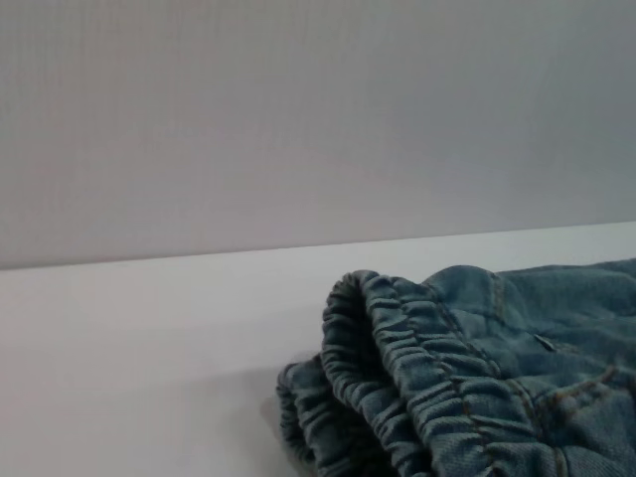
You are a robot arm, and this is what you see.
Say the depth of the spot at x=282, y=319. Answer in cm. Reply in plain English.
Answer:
The spot at x=282, y=319 is at a depth of 32 centimeters.
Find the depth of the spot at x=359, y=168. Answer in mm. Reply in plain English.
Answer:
The distance between the lens and the spot at x=359, y=168 is 379 millimeters.
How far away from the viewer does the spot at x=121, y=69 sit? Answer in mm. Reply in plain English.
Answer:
The spot at x=121, y=69 has a depth from the camera of 288 millimeters.
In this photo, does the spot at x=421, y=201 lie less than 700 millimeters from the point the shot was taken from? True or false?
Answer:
true
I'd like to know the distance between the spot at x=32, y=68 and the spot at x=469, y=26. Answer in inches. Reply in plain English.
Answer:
distance from the spot at x=32, y=68 to the spot at x=469, y=26 is roughly 9 inches
